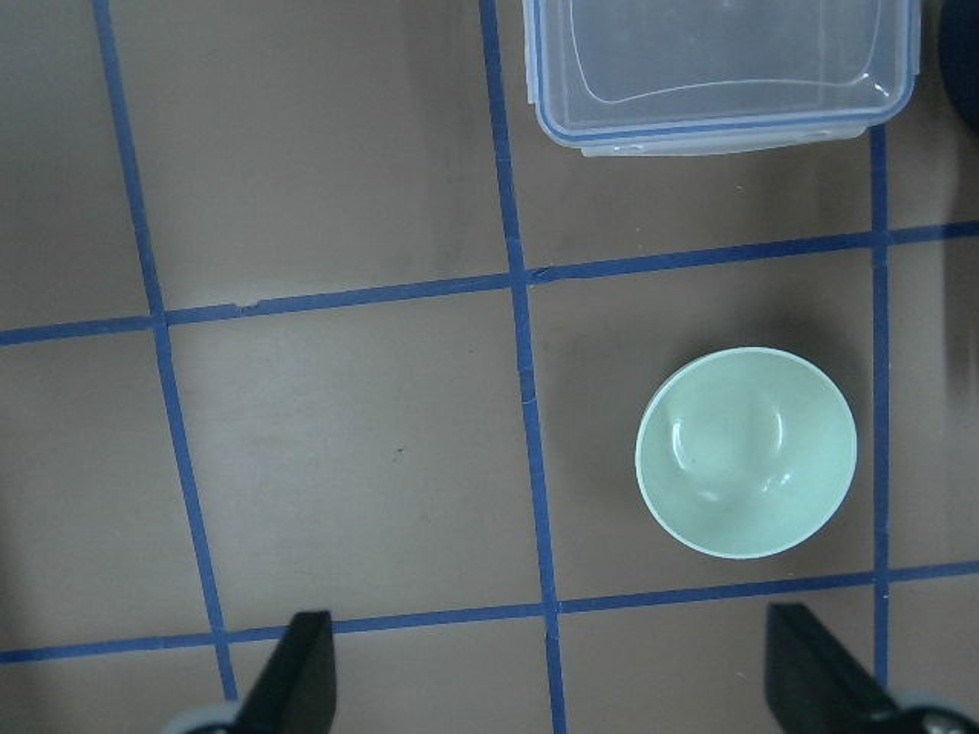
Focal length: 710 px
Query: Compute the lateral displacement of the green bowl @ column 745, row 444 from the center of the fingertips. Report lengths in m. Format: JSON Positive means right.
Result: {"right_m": 0.158}
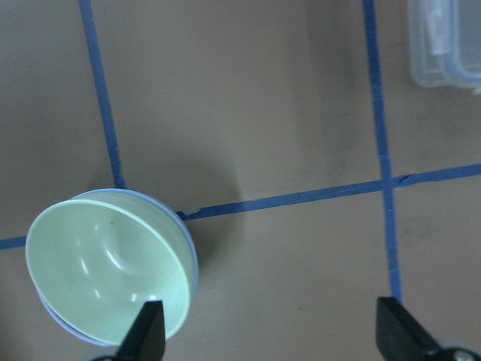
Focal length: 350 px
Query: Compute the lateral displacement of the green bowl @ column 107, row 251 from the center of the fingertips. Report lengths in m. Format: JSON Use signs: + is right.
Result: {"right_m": -0.137}
